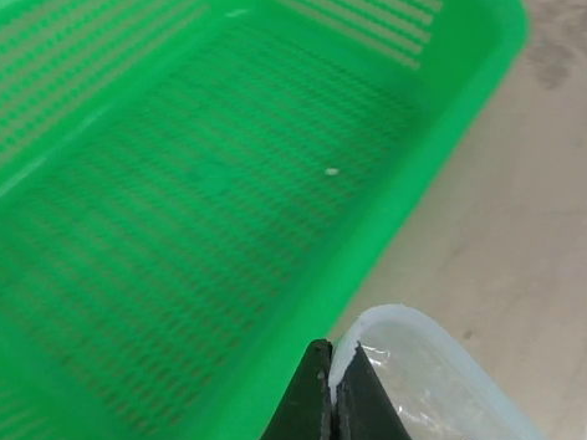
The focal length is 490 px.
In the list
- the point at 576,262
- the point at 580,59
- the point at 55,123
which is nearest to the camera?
the point at 576,262

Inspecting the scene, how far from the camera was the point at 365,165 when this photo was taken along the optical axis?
0.330 m

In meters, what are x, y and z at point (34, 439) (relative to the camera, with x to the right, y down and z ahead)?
(-0.109, 0.092, 0.215)

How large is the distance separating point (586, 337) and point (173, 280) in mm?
244

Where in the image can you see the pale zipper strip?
(480,374)

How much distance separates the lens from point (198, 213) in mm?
312

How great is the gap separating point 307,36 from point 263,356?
0.289 m

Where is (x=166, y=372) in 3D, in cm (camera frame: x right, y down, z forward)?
(-6.7, 8.0, 26.6)

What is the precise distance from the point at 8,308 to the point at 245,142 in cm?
17.2

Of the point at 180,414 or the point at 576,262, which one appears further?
the point at 576,262

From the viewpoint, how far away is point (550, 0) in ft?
1.398

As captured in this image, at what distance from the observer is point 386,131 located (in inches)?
13.54

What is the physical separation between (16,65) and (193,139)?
0.112 m

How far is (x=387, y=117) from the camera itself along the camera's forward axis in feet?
1.150

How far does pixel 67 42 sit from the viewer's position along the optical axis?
0.312 meters

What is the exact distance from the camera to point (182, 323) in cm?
27.8

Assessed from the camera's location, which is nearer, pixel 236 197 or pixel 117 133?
pixel 236 197

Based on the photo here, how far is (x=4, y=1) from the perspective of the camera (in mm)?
275
